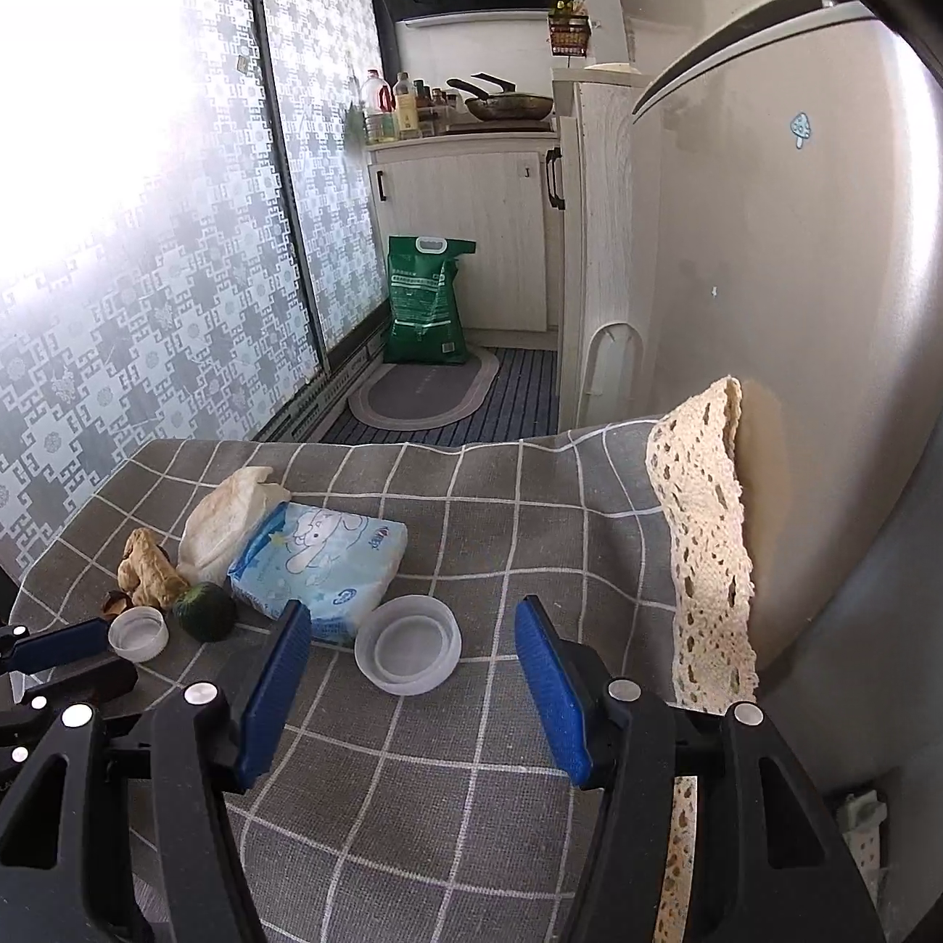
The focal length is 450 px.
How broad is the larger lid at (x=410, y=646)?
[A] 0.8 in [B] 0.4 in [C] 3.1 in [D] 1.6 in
D
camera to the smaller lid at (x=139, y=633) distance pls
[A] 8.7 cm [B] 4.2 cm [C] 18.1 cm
C
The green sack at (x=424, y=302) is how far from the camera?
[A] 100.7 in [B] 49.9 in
B
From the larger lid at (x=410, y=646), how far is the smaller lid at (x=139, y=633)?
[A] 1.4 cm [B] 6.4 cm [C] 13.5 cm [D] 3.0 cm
C
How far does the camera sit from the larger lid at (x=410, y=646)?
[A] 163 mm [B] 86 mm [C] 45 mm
A
